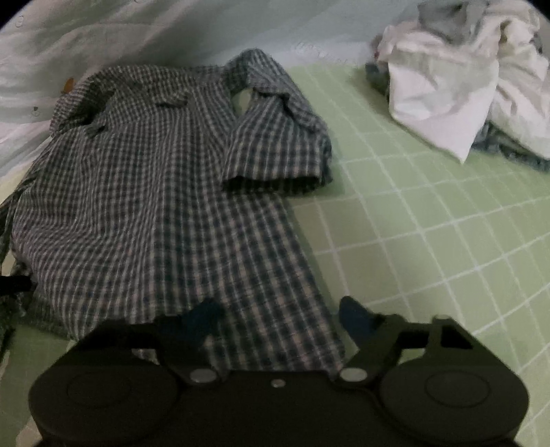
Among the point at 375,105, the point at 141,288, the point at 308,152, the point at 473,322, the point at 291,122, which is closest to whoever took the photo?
the point at 473,322

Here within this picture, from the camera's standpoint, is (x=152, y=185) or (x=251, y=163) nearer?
(x=251, y=163)

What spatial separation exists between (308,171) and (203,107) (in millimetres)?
165

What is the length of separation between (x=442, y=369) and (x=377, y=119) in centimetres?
30.1

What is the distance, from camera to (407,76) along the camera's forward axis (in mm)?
242

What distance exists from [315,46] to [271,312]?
21.25 inches

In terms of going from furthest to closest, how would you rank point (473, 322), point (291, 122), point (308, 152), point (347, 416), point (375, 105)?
point (375, 105)
point (291, 122)
point (308, 152)
point (473, 322)
point (347, 416)

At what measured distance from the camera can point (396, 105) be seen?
26.5 centimetres

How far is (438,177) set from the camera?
212 millimetres

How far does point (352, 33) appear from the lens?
0.410 meters

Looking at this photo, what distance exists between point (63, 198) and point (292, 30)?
501 millimetres

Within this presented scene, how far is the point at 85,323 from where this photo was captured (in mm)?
149

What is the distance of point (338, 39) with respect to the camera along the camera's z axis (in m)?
0.422

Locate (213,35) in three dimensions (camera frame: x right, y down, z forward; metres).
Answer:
(-0.131, -0.389, 0.364)

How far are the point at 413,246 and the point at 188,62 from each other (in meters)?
0.515

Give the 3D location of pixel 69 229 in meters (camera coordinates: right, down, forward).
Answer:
(-0.234, -0.010, 0.211)

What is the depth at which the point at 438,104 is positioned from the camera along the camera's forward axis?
0.240m

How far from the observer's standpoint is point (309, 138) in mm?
227

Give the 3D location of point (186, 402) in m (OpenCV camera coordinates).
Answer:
(-0.021, 0.035, 0.044)

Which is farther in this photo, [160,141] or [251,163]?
[160,141]

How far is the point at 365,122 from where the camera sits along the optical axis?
273 millimetres

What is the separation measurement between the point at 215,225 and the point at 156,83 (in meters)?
0.333

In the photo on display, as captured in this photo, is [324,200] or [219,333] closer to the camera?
[219,333]
